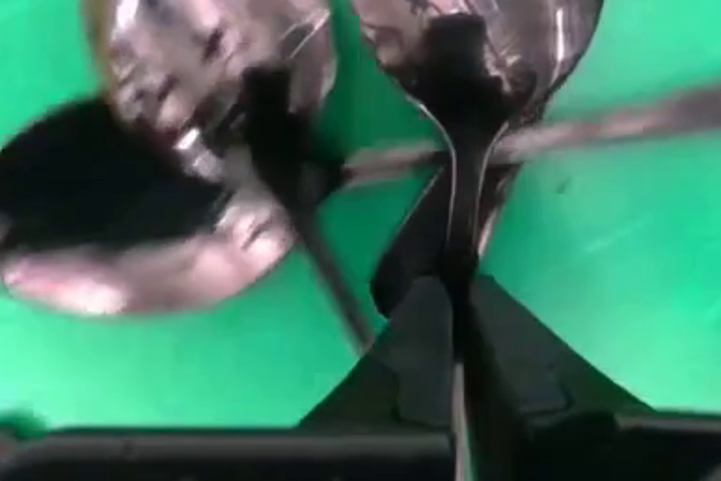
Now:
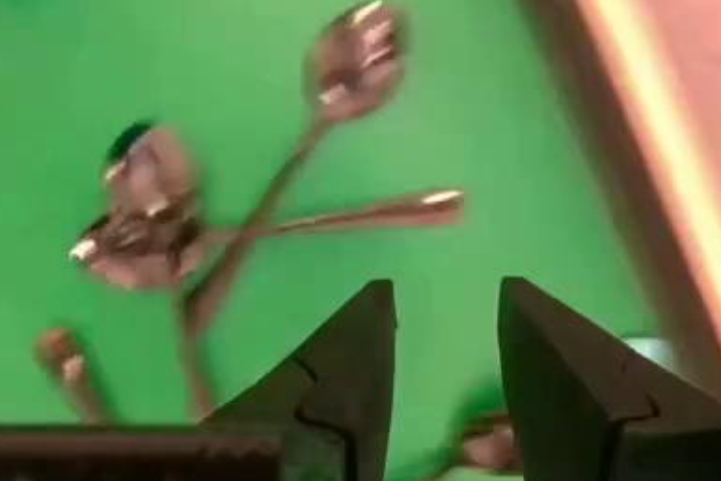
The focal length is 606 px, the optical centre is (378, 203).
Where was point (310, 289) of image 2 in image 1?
[573, 227]
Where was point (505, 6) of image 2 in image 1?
out of view
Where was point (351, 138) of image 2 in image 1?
out of view
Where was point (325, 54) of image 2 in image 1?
out of view
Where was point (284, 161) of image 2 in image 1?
out of view
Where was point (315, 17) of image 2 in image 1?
out of view
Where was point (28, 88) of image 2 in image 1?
out of view
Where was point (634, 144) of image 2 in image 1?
out of view
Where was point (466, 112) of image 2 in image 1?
out of view
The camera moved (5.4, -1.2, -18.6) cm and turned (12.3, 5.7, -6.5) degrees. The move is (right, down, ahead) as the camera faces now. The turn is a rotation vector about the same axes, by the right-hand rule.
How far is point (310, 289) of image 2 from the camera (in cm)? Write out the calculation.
Match in image 1: (573, 227)
Lens distortion: small
Without the rotation = (573, 227) rotated by (-12.3, -5.7, 6.5) degrees = (503, 377)
Parallax in x = 503 - 310 = 193 px
Pixels from centre = 503 - 378 = 125 px
Depth = (focal length * move right - pixels from centre * move ahead) / parallax = (606 * 5.4 - 125 * (-18.6)) / 193 = (3272.4 - (-2325)) / 193 = 5597.4 / 193 = 29.0 cm
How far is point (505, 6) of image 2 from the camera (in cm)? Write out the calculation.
Match in image 1: out of view, so can't triangulate
Estimated depth ~ 28.3 cm
